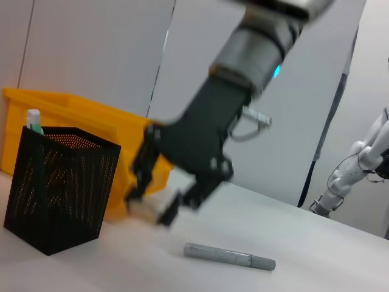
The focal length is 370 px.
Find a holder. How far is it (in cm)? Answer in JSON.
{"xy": [58, 195], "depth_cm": 34.9}
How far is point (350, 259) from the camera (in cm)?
56.3
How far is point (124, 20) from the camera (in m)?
0.721
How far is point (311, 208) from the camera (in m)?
1.977
